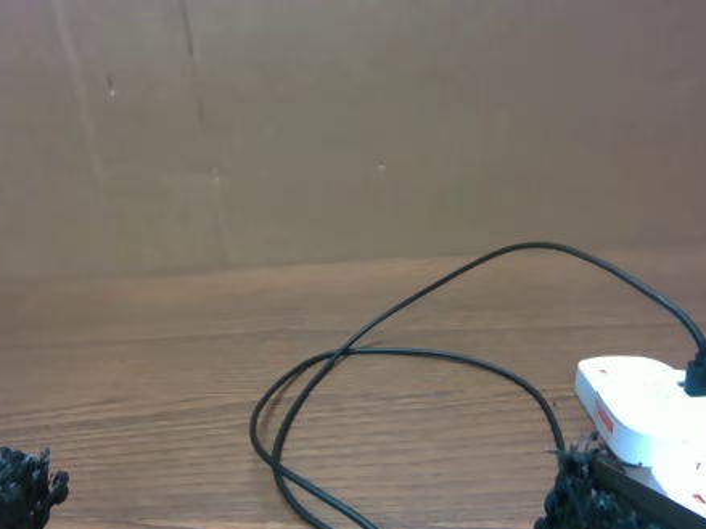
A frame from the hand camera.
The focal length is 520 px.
**Question:** Find: distance between gripper tips and the socket at (671,426). I need it in cm. Leave out the unit.
**Answer:** 26.2

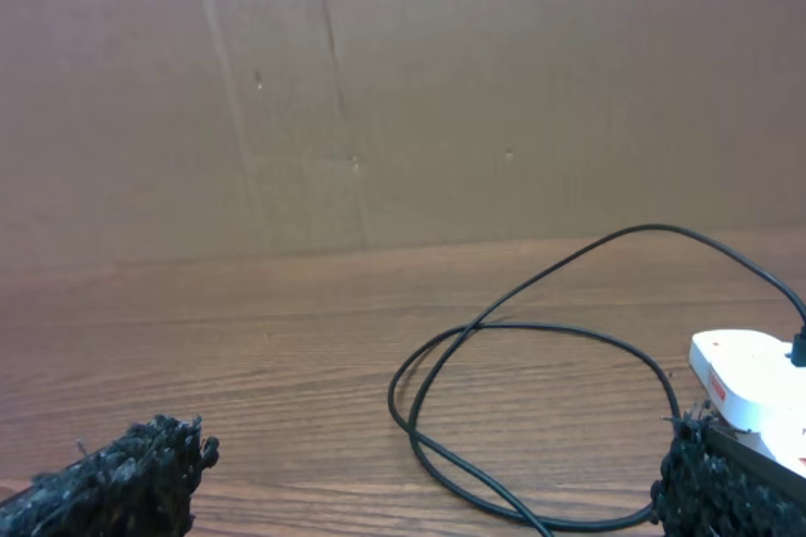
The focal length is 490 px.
**Question:** Find: distance between gripper tips and the socket at (778,391). I need it in cm. Leave out the unit.
**Answer:** 26.3

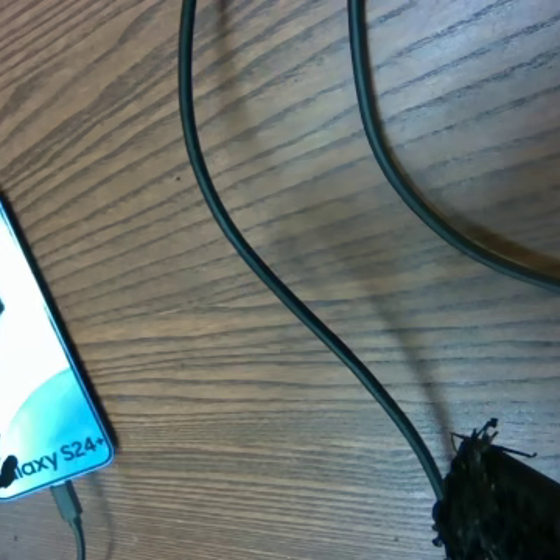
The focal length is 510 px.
**Question:** Find: distance between gripper tips and the charger at (185,78). I need it in cm. Leave out the unit.
**Answer:** 13.5

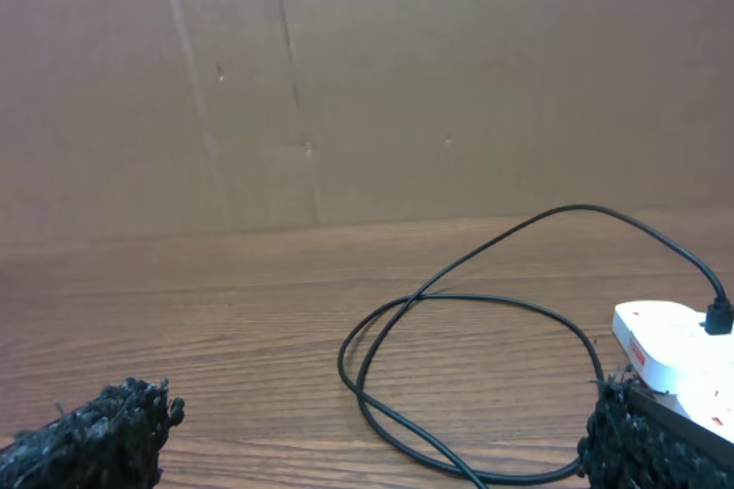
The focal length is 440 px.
**Question:** Find: distance between gripper tips and the socket at (688,338). I need it in cm. Leave out the unit.
**Answer:** 27.1

